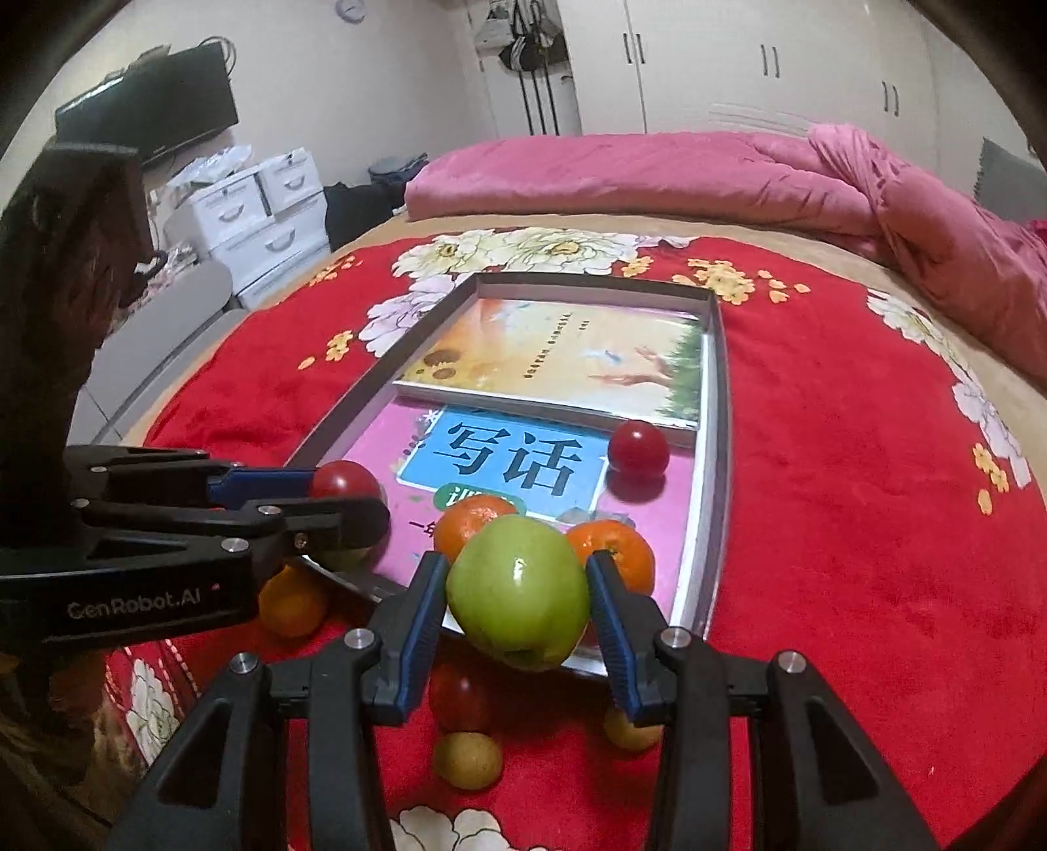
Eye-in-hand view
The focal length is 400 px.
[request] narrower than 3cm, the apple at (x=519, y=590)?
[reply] no
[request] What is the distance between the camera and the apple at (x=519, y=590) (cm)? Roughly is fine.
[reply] 10cm
